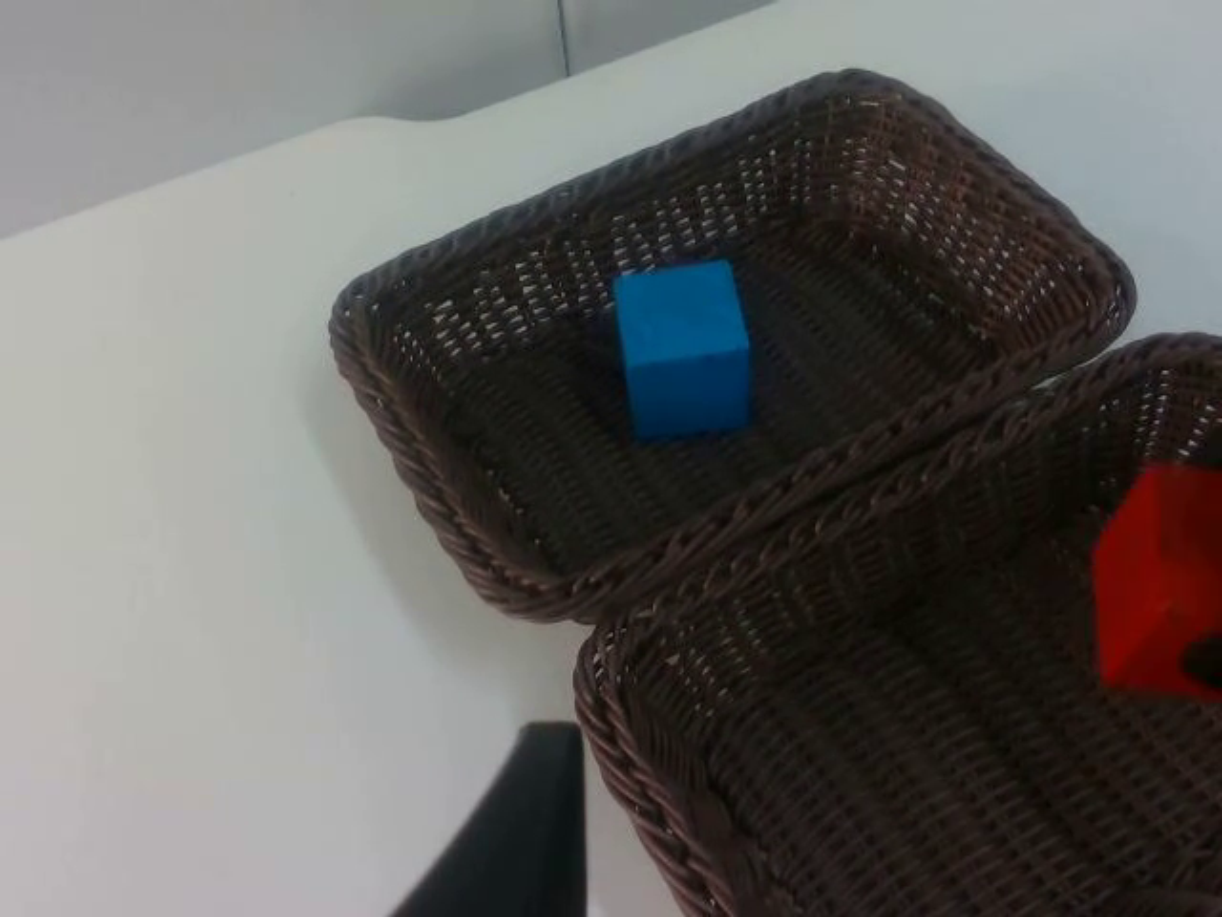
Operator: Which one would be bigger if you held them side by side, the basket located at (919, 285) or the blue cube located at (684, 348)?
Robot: The basket.
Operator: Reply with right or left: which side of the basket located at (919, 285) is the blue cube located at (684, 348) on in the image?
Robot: Left.
